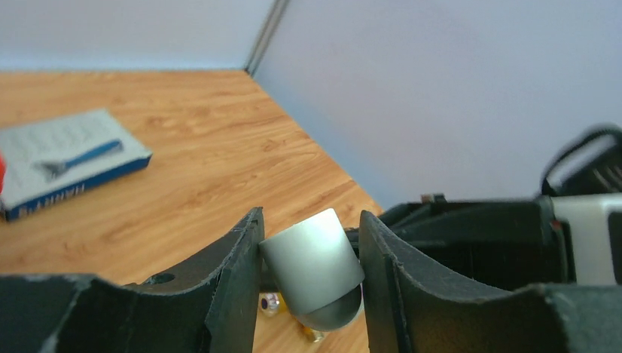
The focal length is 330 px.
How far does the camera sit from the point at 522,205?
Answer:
16.9 cm
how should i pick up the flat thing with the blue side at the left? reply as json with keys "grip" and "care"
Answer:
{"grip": "hold it by two opposite edges", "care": "keep it level so anything on top doesn't slide off"}
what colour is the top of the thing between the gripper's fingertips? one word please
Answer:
white
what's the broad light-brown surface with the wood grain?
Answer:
it's a wooden tabletop.
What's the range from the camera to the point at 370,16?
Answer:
76.3 cm
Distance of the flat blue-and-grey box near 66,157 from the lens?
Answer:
43.2 cm
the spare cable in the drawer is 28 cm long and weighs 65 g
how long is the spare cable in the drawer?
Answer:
the spare cable is 28 cm long.
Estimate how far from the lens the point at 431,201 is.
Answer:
23.0 cm
